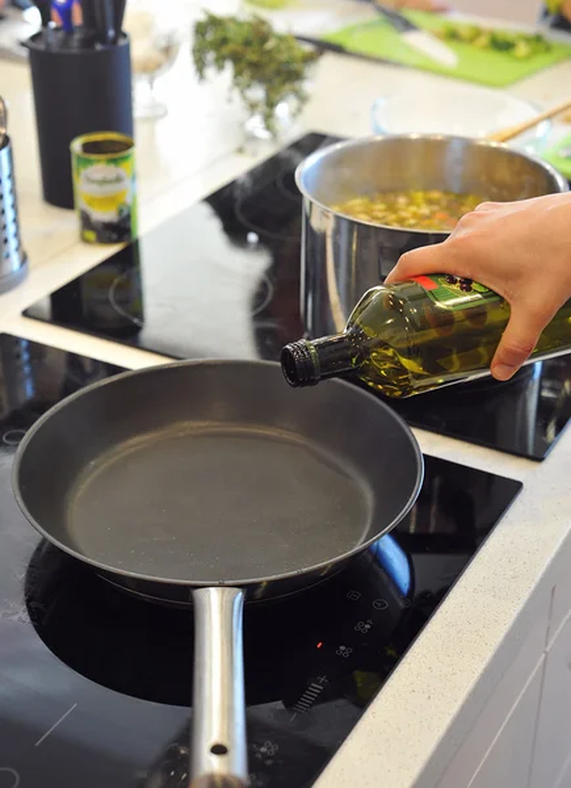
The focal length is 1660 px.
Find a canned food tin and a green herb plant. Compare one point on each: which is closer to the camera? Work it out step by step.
Canned food tin: at (104, 187), depth ~ 163.6 cm
Green herb plant: at (253, 62), depth ~ 186.6 cm
Comparison: 163.6 < 186.6
Closer: canned food tin
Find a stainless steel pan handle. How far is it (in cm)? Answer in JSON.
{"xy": [219, 691], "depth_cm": 106.7}
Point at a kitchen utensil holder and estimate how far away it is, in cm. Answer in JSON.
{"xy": [76, 104], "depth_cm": 169.5}
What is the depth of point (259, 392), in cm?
138.7
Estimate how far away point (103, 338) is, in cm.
152.0
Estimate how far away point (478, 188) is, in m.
1.59
